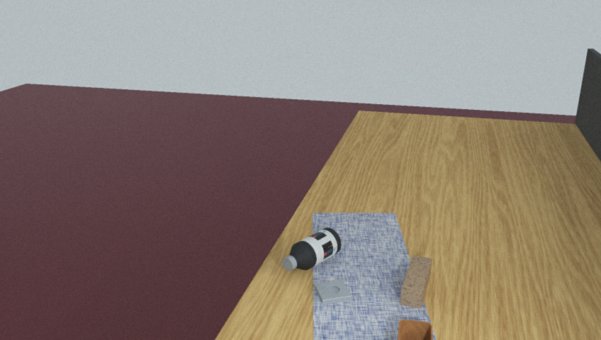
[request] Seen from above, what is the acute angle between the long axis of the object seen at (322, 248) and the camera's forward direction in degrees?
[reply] About 42°.
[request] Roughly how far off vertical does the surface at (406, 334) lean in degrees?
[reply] About 0°.
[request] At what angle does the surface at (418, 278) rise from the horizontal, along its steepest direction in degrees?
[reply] About 0°.
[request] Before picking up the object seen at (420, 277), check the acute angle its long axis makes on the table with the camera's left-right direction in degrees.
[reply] About 70°.
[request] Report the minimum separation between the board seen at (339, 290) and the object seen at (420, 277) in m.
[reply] About 0.094 m.
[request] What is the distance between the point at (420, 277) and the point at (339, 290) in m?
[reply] About 0.164 m.
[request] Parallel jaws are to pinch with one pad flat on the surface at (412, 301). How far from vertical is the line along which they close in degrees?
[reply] About 90°.
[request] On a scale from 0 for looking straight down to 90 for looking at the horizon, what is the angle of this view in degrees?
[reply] About 69°.
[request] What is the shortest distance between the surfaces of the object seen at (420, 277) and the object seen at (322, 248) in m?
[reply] About 0.161 m.
